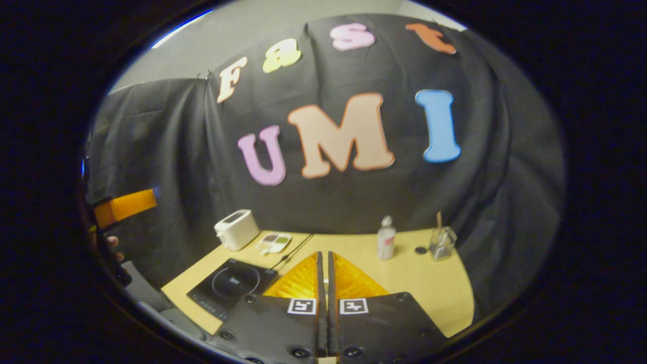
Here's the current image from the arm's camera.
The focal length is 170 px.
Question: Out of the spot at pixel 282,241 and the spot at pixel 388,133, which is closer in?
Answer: The spot at pixel 388,133.

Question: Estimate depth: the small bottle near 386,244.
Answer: ~528mm.

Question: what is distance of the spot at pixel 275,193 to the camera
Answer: ~787mm.

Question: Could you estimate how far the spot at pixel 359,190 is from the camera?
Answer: ~664mm.

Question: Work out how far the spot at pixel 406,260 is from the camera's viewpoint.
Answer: ~506mm.

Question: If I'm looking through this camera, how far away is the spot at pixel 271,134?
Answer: ~679mm.

